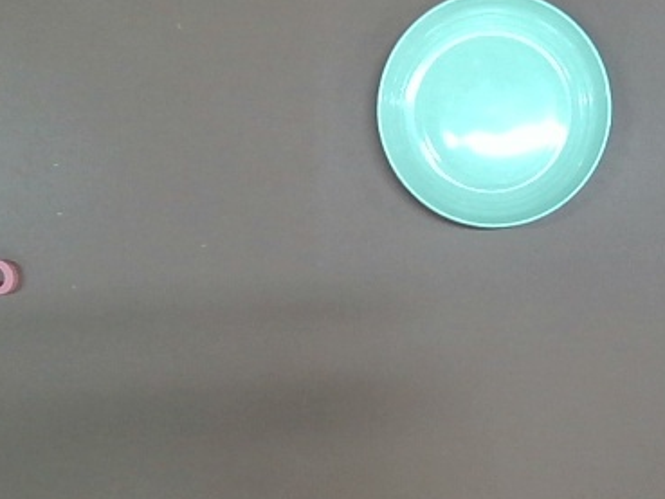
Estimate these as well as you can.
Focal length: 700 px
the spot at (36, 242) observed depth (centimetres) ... 66
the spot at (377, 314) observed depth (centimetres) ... 62
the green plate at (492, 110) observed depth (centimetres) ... 60
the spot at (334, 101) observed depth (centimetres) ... 62
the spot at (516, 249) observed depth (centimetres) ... 60
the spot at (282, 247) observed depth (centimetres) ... 63
